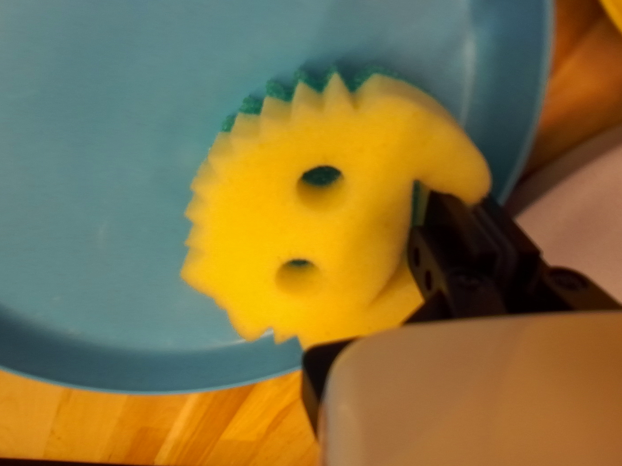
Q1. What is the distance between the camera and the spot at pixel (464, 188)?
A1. 14.7 centimetres

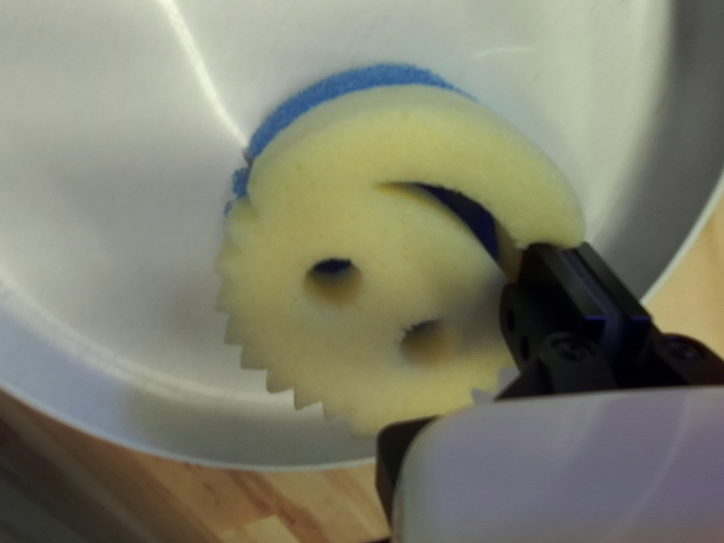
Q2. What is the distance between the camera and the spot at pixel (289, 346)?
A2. 17.3 centimetres

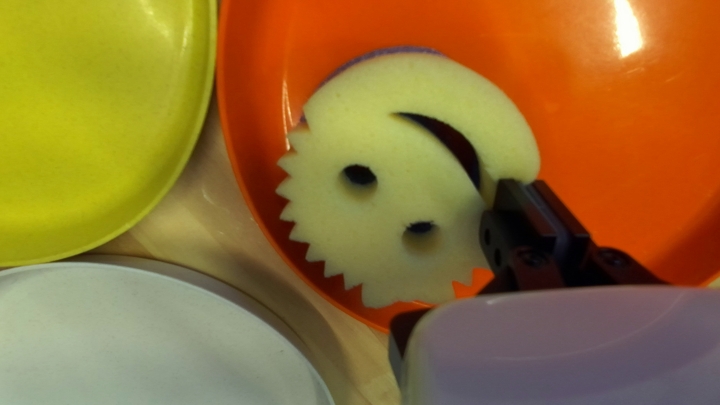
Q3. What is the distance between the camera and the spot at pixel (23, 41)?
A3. 16.6 centimetres

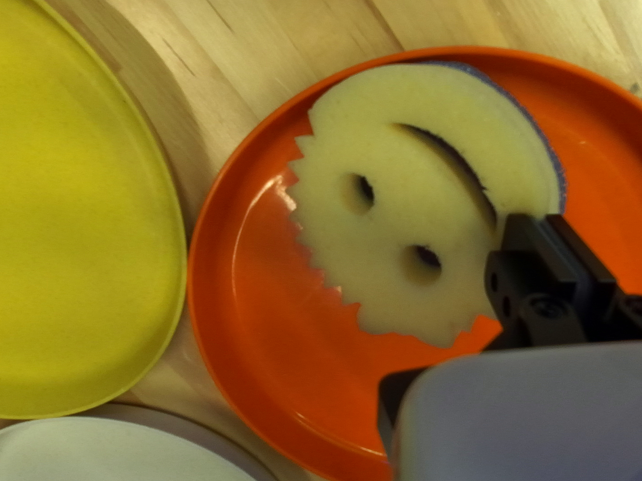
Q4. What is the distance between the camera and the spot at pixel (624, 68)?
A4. 19.1 centimetres

